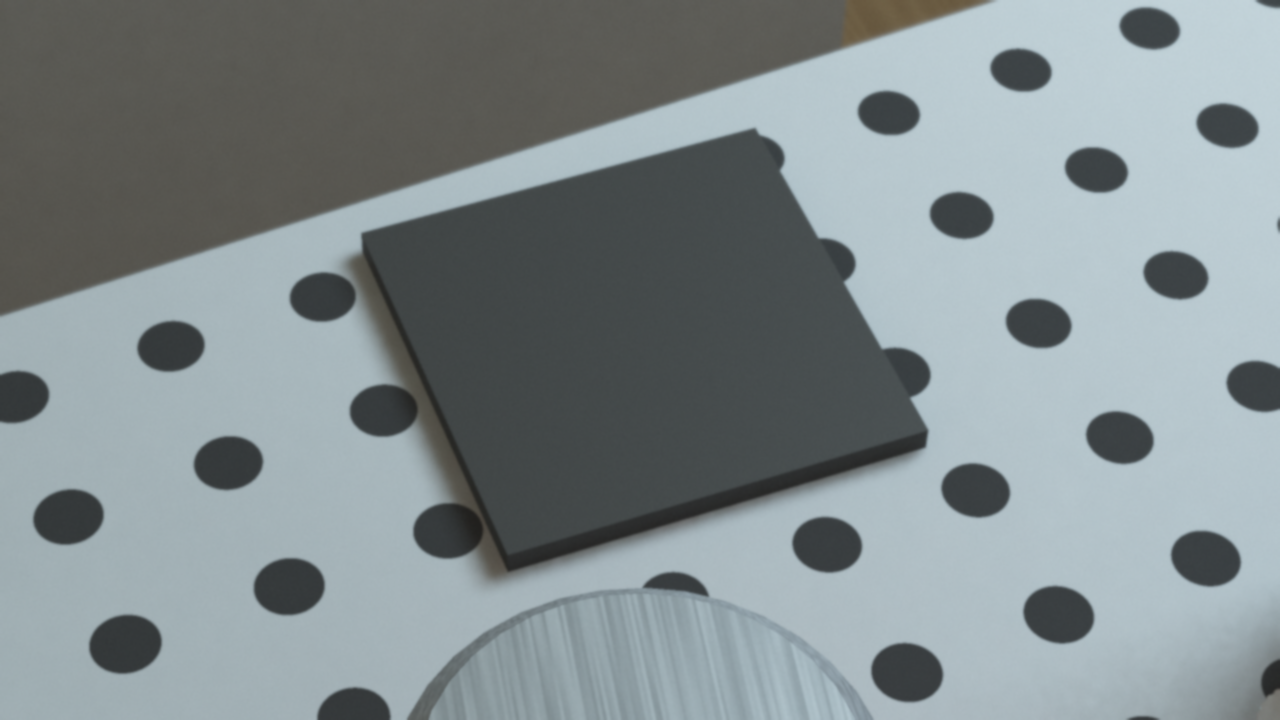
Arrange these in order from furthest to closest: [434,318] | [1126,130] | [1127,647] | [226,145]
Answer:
[226,145], [1126,130], [434,318], [1127,647]

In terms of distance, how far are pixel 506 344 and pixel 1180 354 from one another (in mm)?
138

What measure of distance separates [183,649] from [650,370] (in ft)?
0.362

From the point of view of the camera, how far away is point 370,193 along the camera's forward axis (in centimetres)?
102.1

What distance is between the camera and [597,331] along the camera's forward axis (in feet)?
2.202

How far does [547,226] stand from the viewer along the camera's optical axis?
68.9 cm

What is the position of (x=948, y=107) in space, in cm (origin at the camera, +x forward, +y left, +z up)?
(72.3, -6.7, 5.5)

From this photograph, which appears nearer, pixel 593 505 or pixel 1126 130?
pixel 593 505

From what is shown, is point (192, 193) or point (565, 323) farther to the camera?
point (192, 193)

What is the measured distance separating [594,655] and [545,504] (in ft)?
0.495

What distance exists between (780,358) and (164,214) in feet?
1.195

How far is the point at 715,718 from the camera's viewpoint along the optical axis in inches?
19.14

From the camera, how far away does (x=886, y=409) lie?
2.166ft

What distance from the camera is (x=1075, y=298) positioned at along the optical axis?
688 mm

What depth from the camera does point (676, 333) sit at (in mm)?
671

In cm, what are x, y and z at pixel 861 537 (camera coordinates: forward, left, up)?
(64.6, -4.3, -3.5)

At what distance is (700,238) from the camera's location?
68.8 centimetres
